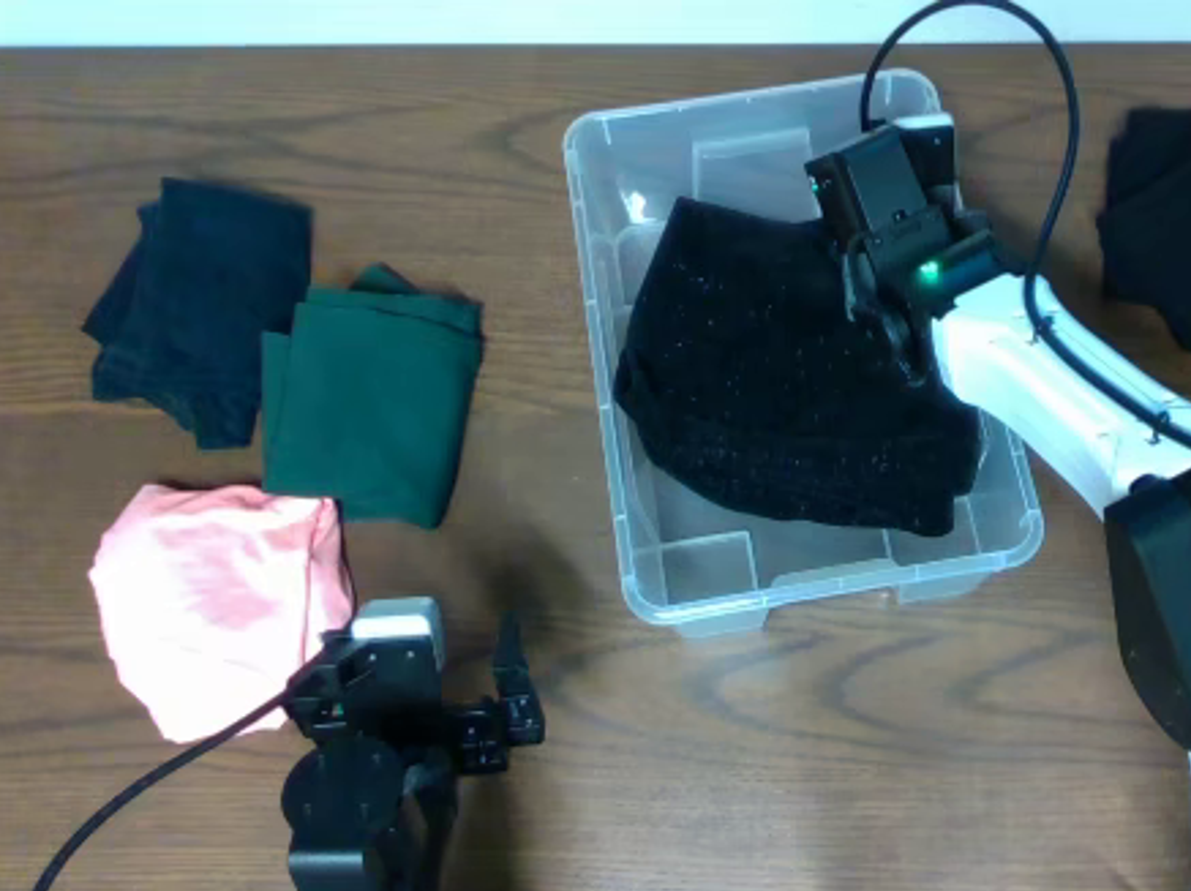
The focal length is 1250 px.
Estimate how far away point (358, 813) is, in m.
0.583
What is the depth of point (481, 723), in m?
0.705
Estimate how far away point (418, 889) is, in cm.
64.1
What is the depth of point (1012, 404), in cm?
63.2
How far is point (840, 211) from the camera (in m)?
0.741
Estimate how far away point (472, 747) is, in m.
0.723
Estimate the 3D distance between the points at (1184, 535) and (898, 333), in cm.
22.7
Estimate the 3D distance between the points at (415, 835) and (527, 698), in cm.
12.7
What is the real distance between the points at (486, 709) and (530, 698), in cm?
3.5
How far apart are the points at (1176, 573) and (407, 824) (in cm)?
37.9
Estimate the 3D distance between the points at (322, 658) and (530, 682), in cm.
12.3
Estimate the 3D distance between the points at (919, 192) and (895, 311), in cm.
8.5
